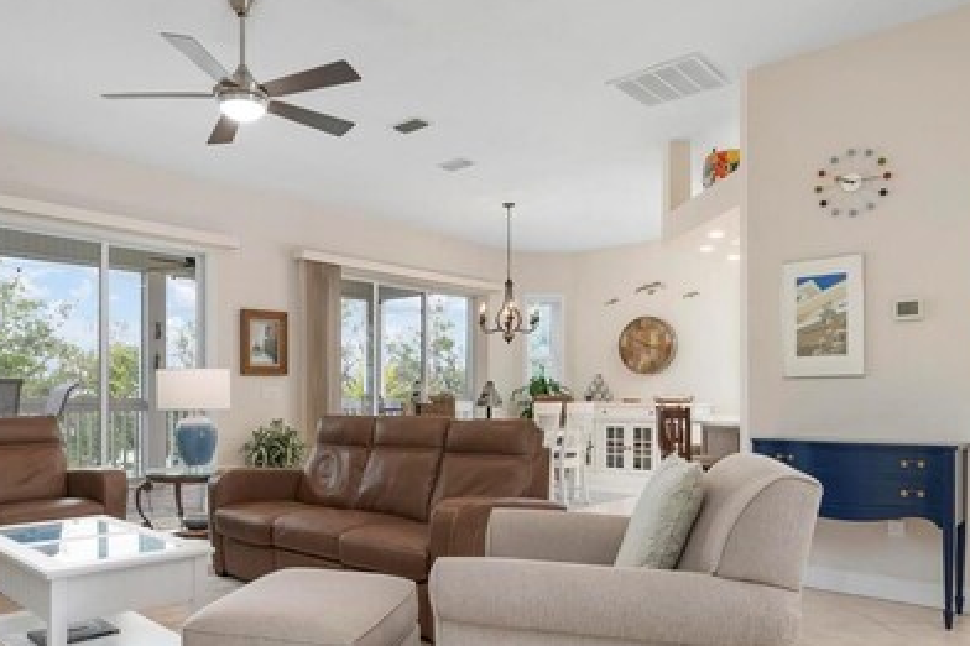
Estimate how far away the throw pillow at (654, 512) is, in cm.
177.5
